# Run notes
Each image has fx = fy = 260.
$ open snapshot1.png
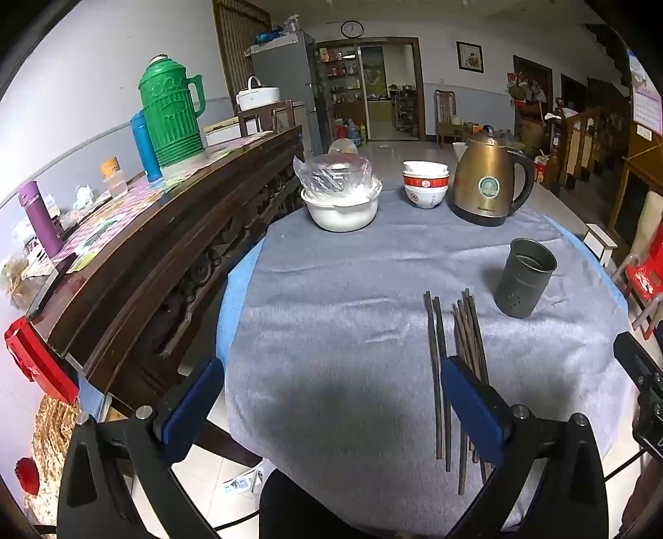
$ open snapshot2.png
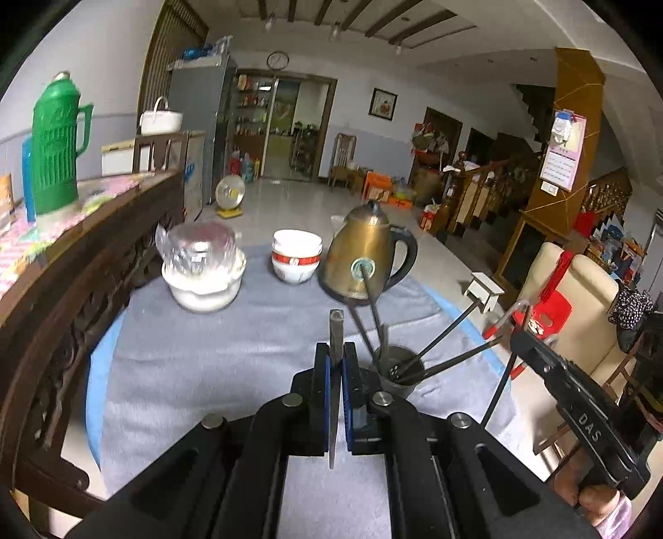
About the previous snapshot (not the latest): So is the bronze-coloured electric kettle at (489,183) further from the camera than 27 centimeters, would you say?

Yes.

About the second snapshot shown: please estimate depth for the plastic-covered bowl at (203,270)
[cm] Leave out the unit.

41.3

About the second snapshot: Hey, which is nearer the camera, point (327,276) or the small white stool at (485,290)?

point (327,276)

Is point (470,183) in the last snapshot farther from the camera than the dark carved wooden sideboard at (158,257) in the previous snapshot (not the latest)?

Yes.

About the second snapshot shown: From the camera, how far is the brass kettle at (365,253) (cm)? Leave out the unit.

53.3

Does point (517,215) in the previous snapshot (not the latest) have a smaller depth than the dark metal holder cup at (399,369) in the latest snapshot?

No.

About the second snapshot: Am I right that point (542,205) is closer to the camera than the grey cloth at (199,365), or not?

No.

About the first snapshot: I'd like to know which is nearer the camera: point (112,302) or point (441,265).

point (112,302)

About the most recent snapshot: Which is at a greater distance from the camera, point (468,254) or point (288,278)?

point (468,254)

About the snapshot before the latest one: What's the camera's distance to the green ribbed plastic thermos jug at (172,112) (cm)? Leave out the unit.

38.7

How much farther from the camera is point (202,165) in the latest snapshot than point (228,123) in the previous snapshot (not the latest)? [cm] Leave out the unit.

74.3

